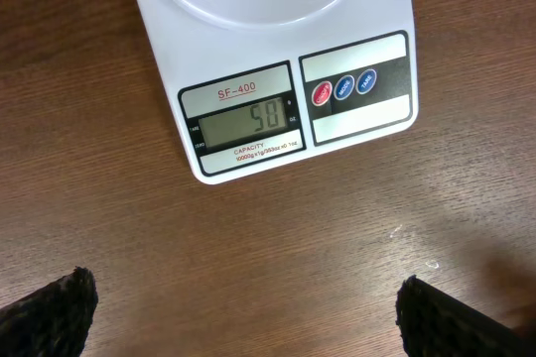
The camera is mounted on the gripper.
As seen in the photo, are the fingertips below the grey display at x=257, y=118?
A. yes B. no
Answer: A. yes
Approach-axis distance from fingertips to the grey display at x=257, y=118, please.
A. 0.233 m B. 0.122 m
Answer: B. 0.122 m
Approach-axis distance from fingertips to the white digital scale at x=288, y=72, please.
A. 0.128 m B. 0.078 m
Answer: A. 0.128 m
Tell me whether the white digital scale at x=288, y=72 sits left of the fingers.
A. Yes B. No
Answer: B. No
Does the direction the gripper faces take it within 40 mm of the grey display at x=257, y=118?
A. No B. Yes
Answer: B. Yes
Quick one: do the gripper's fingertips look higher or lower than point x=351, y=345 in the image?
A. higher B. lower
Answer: A. higher
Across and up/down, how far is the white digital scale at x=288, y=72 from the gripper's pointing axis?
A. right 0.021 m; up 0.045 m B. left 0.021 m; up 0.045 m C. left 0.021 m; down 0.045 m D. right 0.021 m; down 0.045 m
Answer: A. right 0.021 m; up 0.045 m
